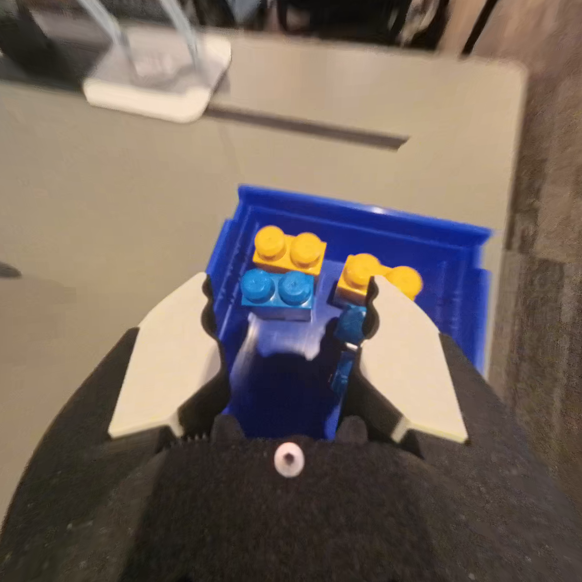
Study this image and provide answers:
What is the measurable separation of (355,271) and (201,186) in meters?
0.273

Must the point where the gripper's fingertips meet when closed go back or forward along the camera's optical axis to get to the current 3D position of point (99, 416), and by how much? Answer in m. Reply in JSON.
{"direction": "back", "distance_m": 0.084}

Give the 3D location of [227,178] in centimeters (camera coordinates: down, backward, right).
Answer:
(-16.2, -35.0, -9.2)

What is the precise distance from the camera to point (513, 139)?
0.322m

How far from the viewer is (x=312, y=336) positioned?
28.0 cm

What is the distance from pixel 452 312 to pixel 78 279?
44.3 cm

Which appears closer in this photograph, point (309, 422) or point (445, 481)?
point (445, 481)

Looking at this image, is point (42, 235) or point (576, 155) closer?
point (42, 235)

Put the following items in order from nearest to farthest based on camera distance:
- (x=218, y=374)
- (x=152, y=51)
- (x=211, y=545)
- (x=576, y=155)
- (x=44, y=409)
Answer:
(x=211, y=545)
(x=218, y=374)
(x=44, y=409)
(x=152, y=51)
(x=576, y=155)

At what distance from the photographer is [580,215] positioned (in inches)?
40.64

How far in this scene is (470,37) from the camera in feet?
2.515

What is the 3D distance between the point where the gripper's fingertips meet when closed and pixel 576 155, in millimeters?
1717

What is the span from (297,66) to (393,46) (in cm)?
104.6

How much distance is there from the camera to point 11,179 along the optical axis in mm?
387

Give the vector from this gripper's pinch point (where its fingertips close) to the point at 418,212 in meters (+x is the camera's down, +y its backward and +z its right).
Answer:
(-0.091, -0.166, 0.162)

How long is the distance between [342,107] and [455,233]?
0.930 feet

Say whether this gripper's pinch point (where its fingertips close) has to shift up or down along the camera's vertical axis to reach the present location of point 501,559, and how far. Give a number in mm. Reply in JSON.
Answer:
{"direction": "down", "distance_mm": 51}

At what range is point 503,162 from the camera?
31.5cm

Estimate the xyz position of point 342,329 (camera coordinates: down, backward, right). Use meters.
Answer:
(0.031, -0.194, 0.040)

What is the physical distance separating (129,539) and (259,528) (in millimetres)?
21

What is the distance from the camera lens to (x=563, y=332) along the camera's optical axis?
0.923 m

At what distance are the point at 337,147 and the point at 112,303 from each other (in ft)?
1.216

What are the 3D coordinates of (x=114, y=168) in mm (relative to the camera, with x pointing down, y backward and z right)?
(-188, -374, -271)

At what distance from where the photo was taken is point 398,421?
0.200 ft

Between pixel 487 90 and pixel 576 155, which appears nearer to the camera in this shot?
pixel 487 90

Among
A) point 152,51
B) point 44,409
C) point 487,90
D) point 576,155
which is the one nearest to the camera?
point 44,409

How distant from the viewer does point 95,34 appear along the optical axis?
18.02 inches
